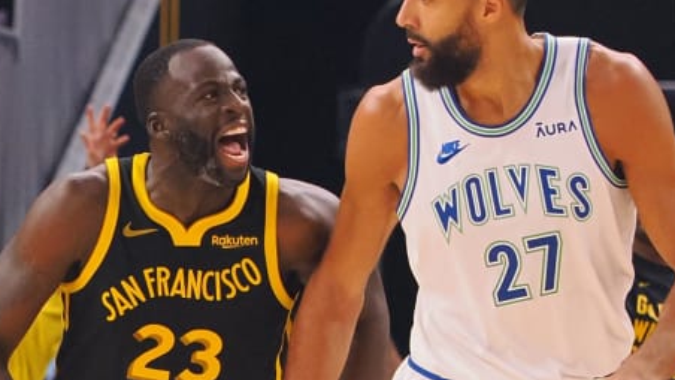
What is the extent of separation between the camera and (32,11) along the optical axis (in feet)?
52.6

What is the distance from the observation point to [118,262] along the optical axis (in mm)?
9951

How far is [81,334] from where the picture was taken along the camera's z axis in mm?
10053

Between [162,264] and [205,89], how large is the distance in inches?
17.5

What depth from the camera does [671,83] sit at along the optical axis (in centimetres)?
1493

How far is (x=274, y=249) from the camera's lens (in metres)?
10.0

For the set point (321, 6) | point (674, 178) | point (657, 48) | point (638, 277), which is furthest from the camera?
point (321, 6)

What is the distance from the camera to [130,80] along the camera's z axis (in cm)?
1684

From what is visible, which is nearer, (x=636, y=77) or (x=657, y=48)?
(x=636, y=77)

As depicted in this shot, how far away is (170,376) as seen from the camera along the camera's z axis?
32.7 feet

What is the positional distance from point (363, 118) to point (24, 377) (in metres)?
3.42

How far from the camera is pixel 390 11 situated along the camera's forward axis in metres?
15.2

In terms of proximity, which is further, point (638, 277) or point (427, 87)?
point (638, 277)

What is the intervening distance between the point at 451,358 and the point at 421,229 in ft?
1.05

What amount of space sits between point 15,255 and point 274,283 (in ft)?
2.16

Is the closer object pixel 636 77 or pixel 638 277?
pixel 636 77

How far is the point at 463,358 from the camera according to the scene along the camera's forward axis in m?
9.34

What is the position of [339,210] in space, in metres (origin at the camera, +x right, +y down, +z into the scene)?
(0.01, 0.05, 9.69)

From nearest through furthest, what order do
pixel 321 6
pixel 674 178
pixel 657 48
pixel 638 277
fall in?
pixel 674 178 → pixel 638 277 → pixel 657 48 → pixel 321 6

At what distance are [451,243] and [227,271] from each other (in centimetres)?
95

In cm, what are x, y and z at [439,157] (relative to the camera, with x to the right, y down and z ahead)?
(23, -7, 926)

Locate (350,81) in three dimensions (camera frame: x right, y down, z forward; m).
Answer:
(0.06, -0.50, 18.48)

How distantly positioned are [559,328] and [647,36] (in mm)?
6126
